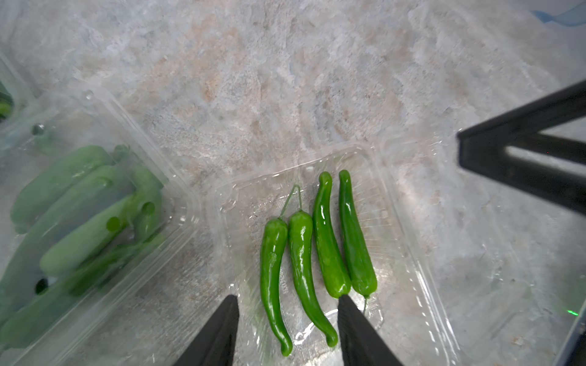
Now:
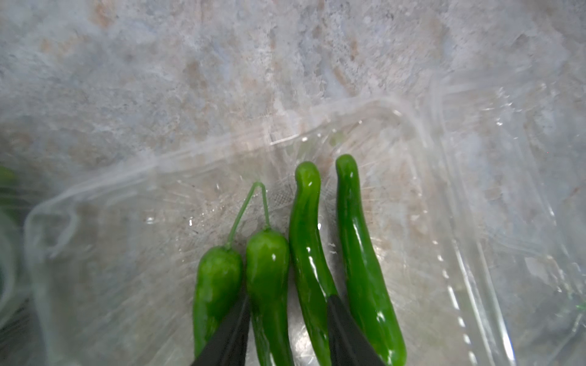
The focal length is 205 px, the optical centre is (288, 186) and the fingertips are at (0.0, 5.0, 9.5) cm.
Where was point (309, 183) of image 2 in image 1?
[326, 182]
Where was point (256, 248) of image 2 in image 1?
[296, 218]
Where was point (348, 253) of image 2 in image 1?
[345, 226]
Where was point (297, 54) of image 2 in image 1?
[314, 117]
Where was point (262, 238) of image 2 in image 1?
[299, 213]
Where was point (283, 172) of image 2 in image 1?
[306, 182]
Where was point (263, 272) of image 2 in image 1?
[300, 232]
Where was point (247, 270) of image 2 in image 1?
[291, 230]
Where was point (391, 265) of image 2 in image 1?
[370, 241]
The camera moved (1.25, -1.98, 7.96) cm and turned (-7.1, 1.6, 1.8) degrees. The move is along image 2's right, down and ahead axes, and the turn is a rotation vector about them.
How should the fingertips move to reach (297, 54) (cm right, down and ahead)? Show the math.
Same point in image 1: (314, 117)
Lens distortion: small
With the camera's turn undone = (314, 117) rotated by (7.1, -1.6, -1.8) degrees = (307, 87)
Parallax in y = 87 − 54 = 33 px
Pixels from centre = 87 − 186 = -99 px
Depth = (focal length × move down − pixels from centre × move ahead) ÷ parallax = (205 × (-1.98) − (-99) × 7.96) ÷ 33 = (-405.9 − (-788.04)) ÷ 33 = 382.14 ÷ 33 = 11.6 cm
Right of the camera ≈ 0.5 cm
Down from the camera ≈ -7.0 cm
From the fingertips = (right, down, depth) − fingertips = (0.5, -7.0, 11.6) − (0.0, 5.0, 9.5) = (0.5, -12.0, 2.1) cm
Between the fingers? no
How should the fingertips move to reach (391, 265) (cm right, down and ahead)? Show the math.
Same point in image 1: (370, 241)
Lens distortion: small
With the camera's turn undone = (370, 241) rotated by (7.1, -1.6, -1.8) degrees = (363, 212)
Parallax in y = 212 − 265 = -53 px
Pixels from centre = 212 − 186 = 26 px
Depth = (focal length × move down − pixels from centre × move ahead) ÷ parallax = (205 × (-1.98) − 26 × 7.96) ÷ (-53) = (-405.9 − 206.96) ÷ (-53) = -612.86 ÷ (-53) = 11.6 cm
Right of the camera ≈ 5.8 cm
Down from the camera ≈ 4.2 cm
From the fingertips = (right, down, depth) − fingertips = (5.8, 4.2, 11.6) − (0.0, 5.0, 9.5) = (5.8, -0.8, 2.1) cm
Between the fingers? no
